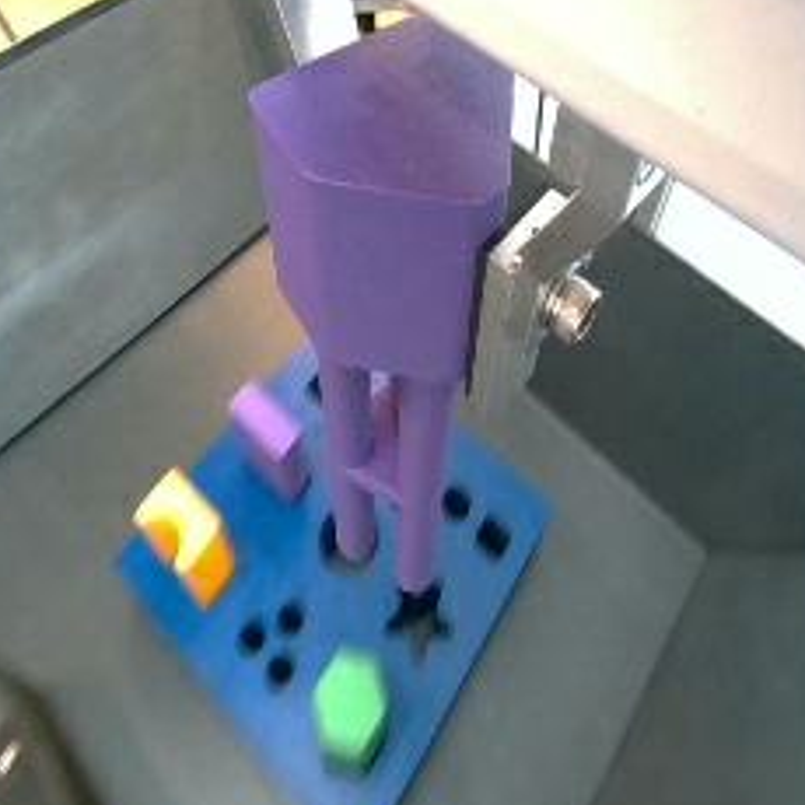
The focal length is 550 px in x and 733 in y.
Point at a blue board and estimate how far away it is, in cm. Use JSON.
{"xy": [495, 519], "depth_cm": 40.5}
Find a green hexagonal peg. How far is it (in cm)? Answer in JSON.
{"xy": [351, 705], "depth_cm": 29.9}
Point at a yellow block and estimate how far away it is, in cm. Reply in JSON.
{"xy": [176, 519], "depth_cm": 34.6}
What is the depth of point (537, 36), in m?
0.07
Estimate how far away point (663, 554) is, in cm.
44.7
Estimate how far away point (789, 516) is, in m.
0.39
